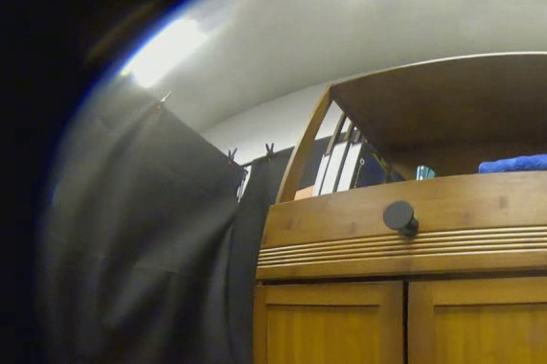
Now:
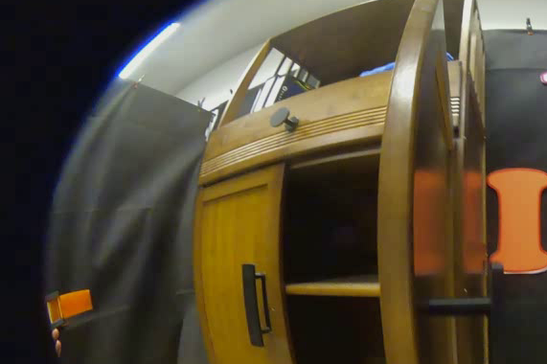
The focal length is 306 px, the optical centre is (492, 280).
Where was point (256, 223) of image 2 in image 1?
[361, 354]
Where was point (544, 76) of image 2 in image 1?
out of view
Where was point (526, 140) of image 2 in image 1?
out of view
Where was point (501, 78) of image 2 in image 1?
out of view
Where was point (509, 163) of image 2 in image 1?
out of view
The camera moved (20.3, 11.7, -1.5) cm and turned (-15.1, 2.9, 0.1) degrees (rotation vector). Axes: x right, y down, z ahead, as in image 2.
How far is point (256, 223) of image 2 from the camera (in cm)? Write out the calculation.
Match in image 1: (361, 354)
Lens distortion: too large to triangulate
Depth by eye ≈ 38.9 cm
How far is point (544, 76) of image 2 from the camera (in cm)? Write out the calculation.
Match in image 1: out of view, so can't triangulate
Depth by eye ≈ 75.5 cm
